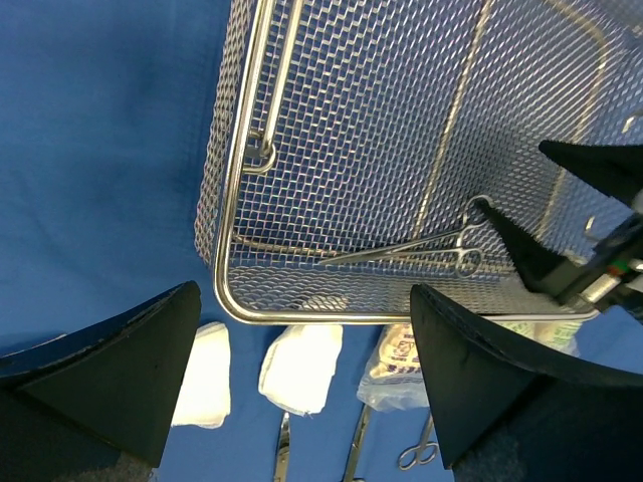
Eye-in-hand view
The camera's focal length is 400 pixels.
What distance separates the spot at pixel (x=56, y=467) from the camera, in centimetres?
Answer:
about 7.2 cm
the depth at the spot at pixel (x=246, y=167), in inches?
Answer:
about 8.6 in
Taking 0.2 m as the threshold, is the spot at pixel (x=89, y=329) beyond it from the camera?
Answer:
no
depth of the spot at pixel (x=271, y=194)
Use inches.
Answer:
about 9.2 in
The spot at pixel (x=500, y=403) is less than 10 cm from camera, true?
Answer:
yes
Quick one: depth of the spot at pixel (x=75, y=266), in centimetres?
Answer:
about 19.8 cm
